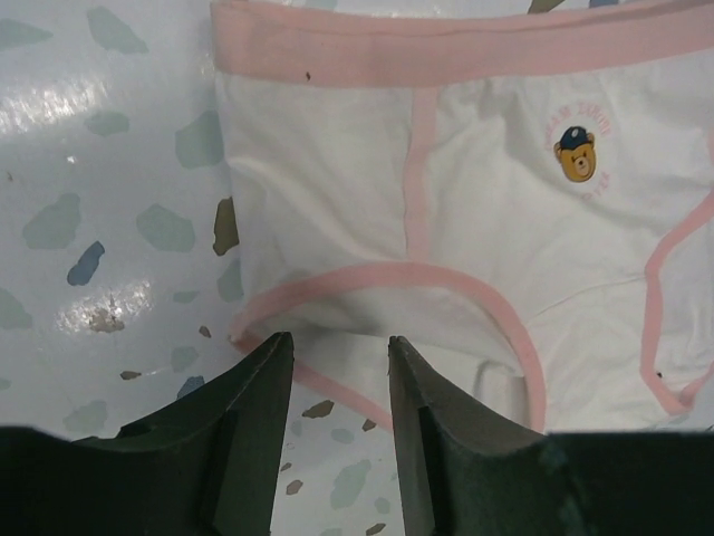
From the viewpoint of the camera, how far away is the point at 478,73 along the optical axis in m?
0.16

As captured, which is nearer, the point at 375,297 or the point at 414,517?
the point at 414,517

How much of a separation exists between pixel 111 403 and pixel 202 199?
0.08 m

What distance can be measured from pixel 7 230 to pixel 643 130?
0.788 ft

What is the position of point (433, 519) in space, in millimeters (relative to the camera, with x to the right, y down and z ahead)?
(10, 36, 63)

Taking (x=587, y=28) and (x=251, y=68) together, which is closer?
(x=251, y=68)

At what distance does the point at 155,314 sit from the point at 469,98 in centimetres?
13.5

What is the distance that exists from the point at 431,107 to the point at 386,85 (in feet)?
0.06

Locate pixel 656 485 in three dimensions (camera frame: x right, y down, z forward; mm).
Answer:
(21, 16, 31)

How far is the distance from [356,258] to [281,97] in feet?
0.20

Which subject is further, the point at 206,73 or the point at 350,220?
the point at 350,220

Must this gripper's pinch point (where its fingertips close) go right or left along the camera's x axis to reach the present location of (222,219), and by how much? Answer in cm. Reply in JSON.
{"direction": "left", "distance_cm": 3.9}

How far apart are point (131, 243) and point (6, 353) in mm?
53

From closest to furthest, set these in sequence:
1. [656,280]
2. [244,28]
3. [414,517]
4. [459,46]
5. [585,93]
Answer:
1. [414,517]
2. [244,28]
3. [459,46]
4. [585,93]
5. [656,280]

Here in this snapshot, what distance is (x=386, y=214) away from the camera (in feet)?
0.53

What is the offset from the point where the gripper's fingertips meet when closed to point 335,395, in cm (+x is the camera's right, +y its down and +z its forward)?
(-0.4, 2.7, 3.3)

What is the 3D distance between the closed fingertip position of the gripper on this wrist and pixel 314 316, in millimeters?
20

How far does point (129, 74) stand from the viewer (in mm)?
125

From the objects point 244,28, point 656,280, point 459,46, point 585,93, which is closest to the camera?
point 244,28

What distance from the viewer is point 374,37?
0.14 metres

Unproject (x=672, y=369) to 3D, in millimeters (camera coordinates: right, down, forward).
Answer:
(176, 56, 245)

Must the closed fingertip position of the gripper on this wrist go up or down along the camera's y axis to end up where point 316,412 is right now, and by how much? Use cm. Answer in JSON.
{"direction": "down", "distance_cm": 3.4}

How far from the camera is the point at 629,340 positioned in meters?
0.23

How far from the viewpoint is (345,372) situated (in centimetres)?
17.9

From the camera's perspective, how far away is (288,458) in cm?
18.4

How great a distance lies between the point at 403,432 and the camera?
0.10 metres

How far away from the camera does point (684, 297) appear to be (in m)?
0.23
